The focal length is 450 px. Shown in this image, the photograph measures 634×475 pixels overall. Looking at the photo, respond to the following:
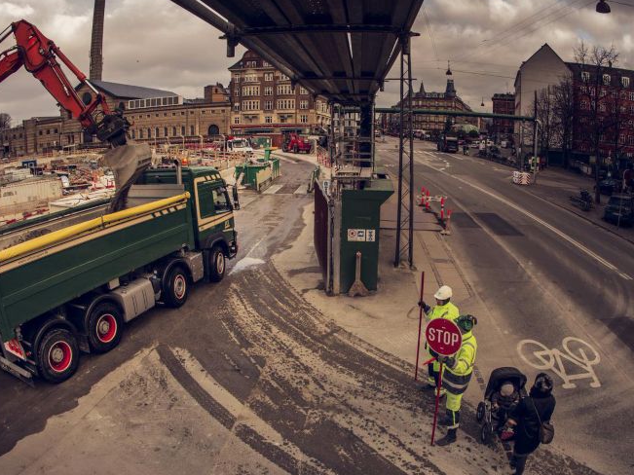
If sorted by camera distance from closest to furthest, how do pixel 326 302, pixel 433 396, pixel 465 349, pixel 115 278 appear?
1. pixel 465 349
2. pixel 433 396
3. pixel 115 278
4. pixel 326 302

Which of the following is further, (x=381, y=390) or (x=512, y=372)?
(x=381, y=390)

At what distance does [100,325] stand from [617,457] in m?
10.0

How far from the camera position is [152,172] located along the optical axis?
1379 cm

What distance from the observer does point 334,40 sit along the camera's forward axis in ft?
44.5

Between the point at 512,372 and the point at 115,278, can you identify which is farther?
the point at 115,278

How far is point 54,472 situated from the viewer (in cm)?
684

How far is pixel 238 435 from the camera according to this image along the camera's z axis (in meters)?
7.50

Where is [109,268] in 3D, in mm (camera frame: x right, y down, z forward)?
(-4553, 670, 10226)

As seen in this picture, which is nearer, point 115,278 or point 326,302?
point 115,278

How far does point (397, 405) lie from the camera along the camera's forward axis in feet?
26.9

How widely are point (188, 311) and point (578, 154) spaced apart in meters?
54.4

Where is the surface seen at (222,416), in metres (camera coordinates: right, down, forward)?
(-1.62, 3.10, 8.00)

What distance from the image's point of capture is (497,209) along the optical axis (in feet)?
88.3

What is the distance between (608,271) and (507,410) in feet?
40.9

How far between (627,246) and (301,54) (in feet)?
54.3

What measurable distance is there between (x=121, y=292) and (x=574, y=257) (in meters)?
16.5

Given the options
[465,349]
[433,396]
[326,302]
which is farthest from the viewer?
[326,302]

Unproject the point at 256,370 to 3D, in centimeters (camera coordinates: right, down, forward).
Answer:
(-122, 273, 945)

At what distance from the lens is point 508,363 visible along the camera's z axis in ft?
32.1

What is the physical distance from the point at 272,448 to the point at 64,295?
521 cm

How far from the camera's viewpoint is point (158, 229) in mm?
11665

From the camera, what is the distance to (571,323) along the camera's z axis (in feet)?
39.0
